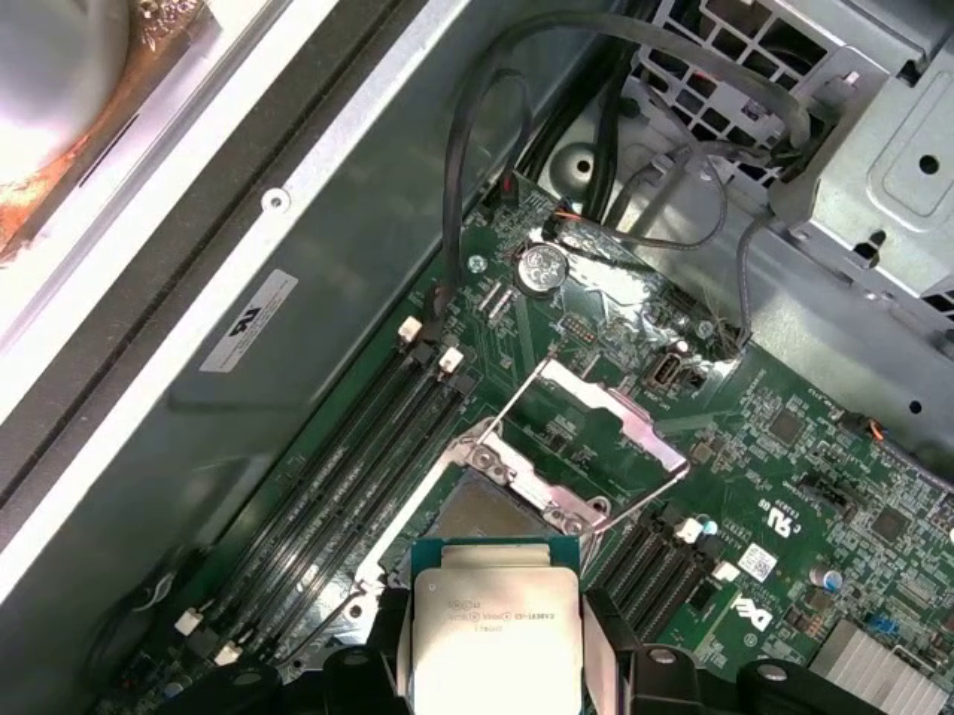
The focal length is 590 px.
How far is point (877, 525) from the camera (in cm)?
24.5
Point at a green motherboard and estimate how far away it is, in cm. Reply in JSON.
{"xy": [826, 532], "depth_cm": 24.5}
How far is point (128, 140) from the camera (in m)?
0.279
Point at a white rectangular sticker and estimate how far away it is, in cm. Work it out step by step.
Location: (266, 301)
Edges: (212, 372), (288, 274)
Apparent size = sqrt((288 - 212)**2 + (372 - 274)**2) = 124 px
Real size ~ 3.0 cm
Distance = focal length * real size / apparent size = 590 * 3.0 / 124 = 14.3 cm
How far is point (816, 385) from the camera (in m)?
0.263
